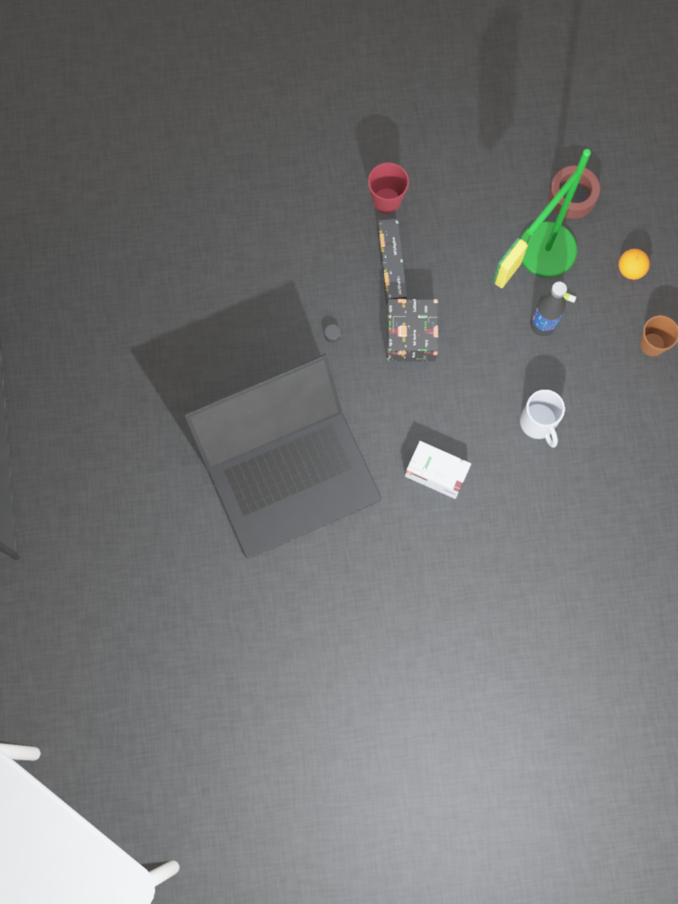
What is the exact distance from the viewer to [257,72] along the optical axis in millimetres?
3256

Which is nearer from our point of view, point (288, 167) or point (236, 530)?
point (236, 530)

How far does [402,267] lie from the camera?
3.102 meters

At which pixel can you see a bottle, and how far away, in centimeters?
(549, 310), 295.6 centimeters

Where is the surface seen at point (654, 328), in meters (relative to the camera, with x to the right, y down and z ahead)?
(0.716, -0.279, 3.081)

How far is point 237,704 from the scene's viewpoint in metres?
2.908

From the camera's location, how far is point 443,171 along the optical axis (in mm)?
3198

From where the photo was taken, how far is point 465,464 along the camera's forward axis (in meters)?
2.958

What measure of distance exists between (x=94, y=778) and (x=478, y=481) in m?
1.046

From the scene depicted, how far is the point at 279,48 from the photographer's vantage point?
3271 mm

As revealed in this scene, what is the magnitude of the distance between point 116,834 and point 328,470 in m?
0.896

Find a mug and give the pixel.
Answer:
[542,416]

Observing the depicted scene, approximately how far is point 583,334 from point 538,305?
6.94 inches

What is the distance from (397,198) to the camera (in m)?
3.068

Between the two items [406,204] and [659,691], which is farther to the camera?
[406,204]

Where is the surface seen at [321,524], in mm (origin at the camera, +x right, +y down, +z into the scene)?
(-38, 160, 2988)

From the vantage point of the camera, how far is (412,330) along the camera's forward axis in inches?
118.86

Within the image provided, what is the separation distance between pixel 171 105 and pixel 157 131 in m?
0.074

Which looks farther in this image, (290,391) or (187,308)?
(187,308)
